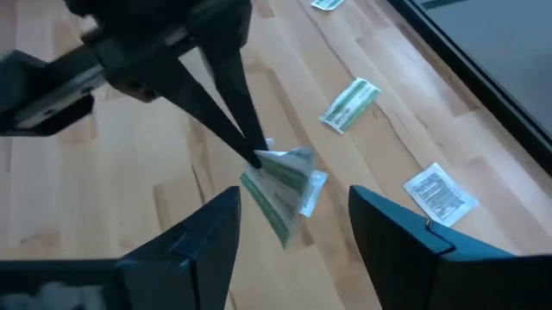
### In the camera image, with column numbers increasing rightward, does the green strip have a larger or smaller column number than the gripper?
Larger.

### To decrease the gap between the white packet at x=440, y=193 and the green strip by moving only the white packet at x=440, y=193, do I sweep it right or left in the image?
Left.

### When the gripper slides sideways to push the white packet at x=440, y=193, which side of the gripper trails, left or right, from the camera's view?
Left.

